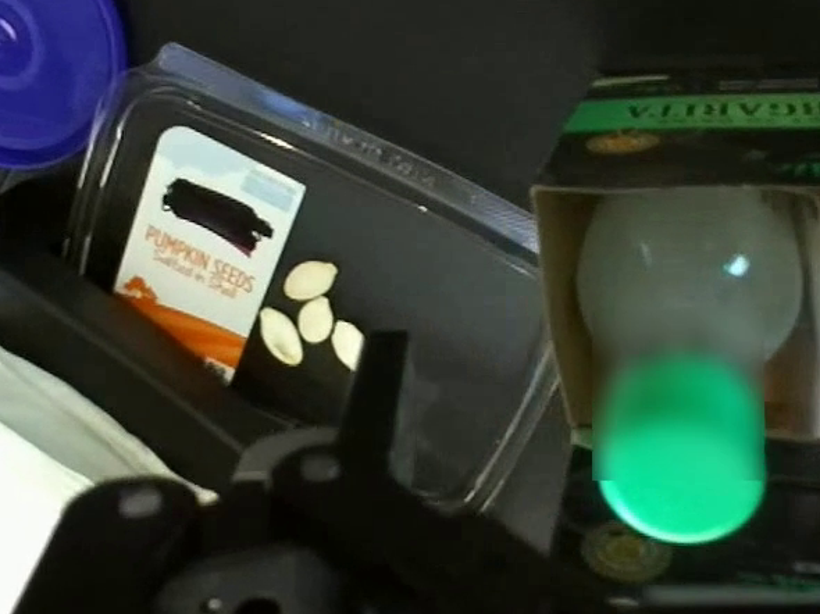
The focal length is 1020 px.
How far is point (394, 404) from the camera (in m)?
0.131
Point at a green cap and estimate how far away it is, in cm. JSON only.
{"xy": [678, 425], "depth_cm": 16.2}
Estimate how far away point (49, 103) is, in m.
0.345
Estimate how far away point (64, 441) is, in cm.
31.5
